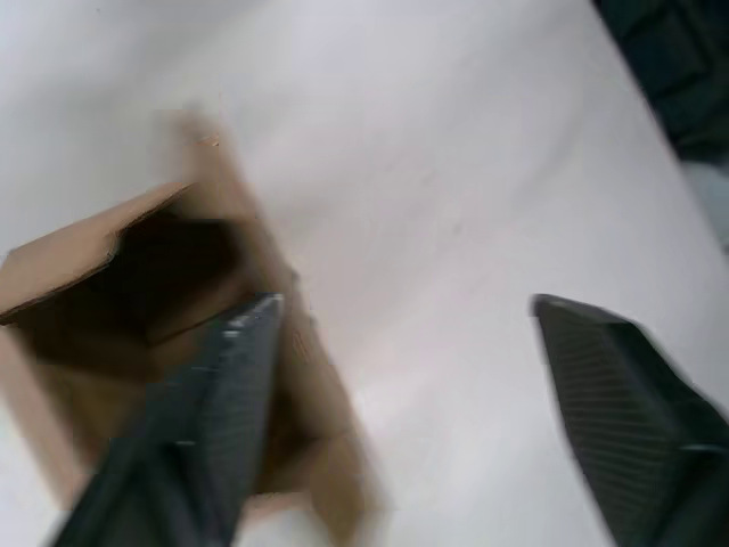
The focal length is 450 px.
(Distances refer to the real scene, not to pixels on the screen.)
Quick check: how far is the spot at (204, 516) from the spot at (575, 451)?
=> Roughly 0.07 m.
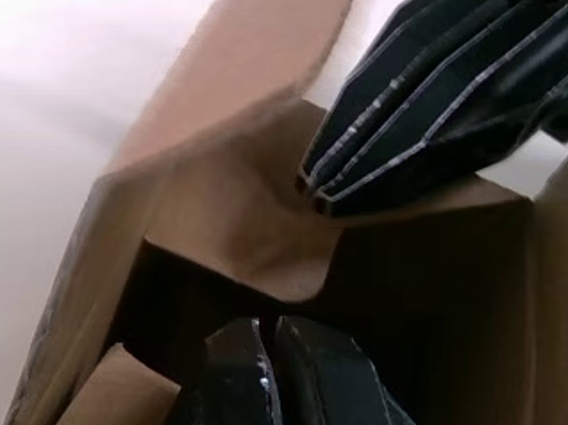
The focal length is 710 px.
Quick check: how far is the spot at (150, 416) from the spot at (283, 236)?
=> Roughly 0.04 m.
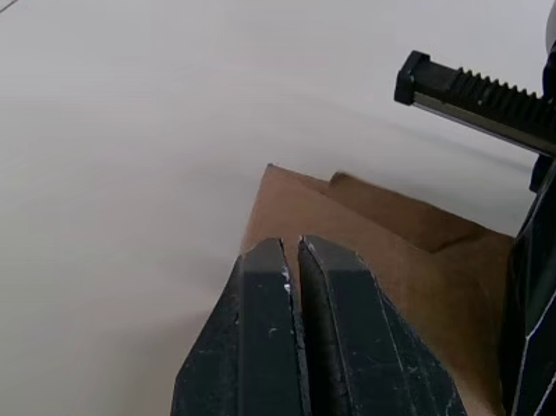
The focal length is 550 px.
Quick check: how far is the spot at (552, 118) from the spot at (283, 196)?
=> Roughly 0.08 m.
